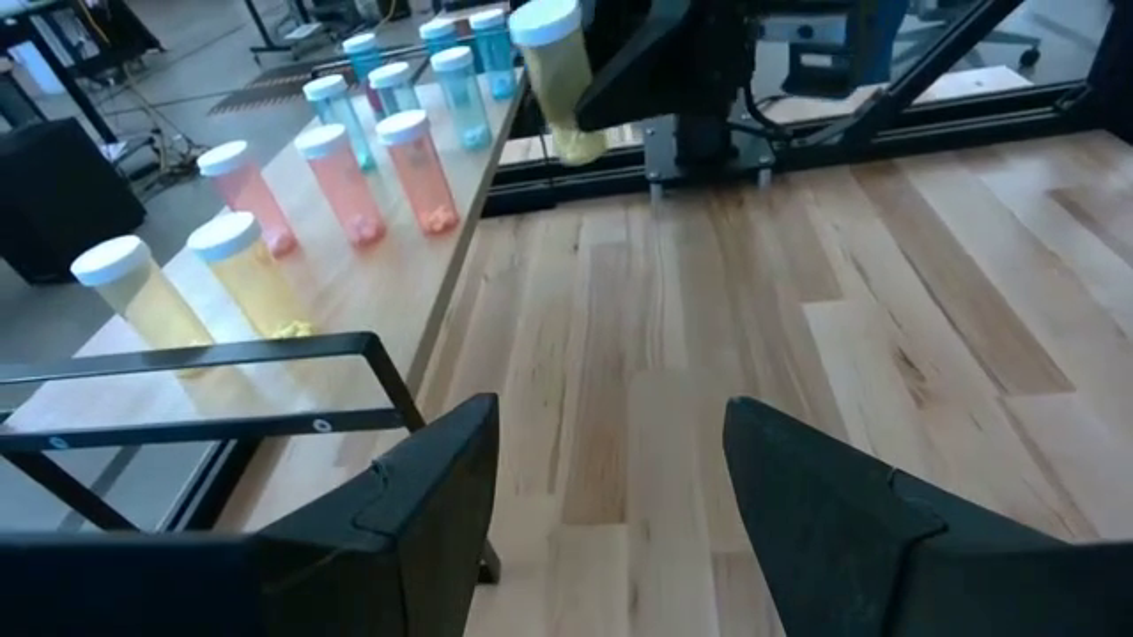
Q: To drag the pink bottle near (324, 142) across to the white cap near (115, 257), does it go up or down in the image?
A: down
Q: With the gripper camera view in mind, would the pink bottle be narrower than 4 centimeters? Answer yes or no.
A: yes
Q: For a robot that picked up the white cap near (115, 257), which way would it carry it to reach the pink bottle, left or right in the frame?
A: right
